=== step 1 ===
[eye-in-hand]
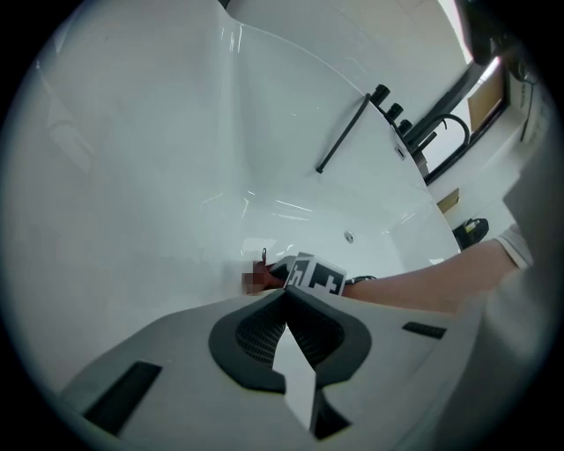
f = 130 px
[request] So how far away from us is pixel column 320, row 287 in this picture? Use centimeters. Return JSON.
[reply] {"answer_cm": 17.0}
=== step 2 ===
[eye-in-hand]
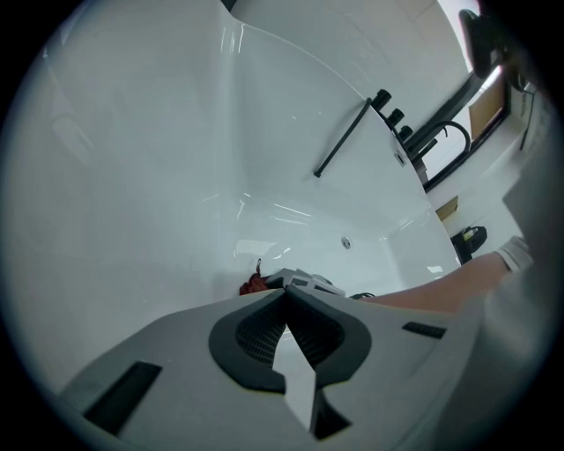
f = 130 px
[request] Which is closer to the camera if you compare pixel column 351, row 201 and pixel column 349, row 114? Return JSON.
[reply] {"answer": "pixel column 349, row 114"}
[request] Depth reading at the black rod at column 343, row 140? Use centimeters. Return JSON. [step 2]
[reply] {"answer_cm": 33.8}
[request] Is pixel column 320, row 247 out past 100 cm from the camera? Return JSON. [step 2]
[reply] {"answer": false}
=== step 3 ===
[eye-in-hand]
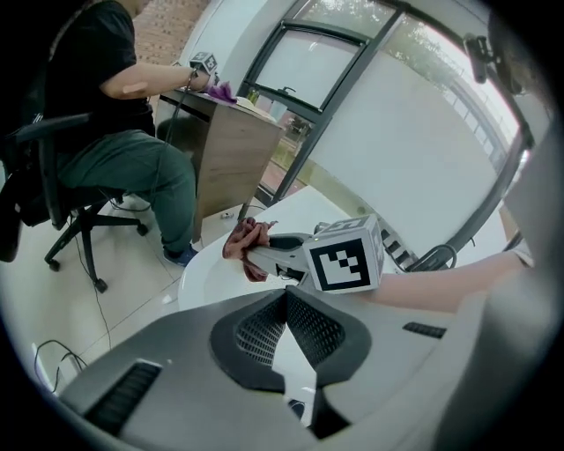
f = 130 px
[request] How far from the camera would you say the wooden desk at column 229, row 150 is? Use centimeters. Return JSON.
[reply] {"answer_cm": 46.2}
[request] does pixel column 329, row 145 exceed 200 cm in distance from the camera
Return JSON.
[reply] {"answer": false}
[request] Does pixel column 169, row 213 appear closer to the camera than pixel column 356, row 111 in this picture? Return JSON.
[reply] {"answer": true}
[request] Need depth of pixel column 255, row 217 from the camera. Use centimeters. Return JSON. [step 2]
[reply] {"answer_cm": 43.5}
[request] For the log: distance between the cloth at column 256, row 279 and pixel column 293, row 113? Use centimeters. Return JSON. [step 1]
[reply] {"answer_cm": 41.3}
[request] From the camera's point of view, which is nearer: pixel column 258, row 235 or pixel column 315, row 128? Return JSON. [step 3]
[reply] {"answer": "pixel column 258, row 235"}
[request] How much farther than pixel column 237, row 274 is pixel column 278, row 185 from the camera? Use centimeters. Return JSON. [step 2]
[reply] {"answer_cm": 11.3}
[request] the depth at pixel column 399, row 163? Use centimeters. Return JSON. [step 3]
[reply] {"answer_cm": 74.5}
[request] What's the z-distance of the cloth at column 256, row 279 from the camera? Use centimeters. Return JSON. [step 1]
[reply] {"answer_cm": 27.1}
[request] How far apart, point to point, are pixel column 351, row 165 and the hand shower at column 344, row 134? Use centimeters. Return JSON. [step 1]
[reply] {"answer_cm": 12.6}
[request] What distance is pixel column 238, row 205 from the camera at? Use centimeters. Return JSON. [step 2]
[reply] {"answer_cm": 40.5}
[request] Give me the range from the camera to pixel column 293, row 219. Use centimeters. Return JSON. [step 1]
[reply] {"answer_cm": 49.4}
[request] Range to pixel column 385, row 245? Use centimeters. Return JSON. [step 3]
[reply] {"answer_cm": 59.9}
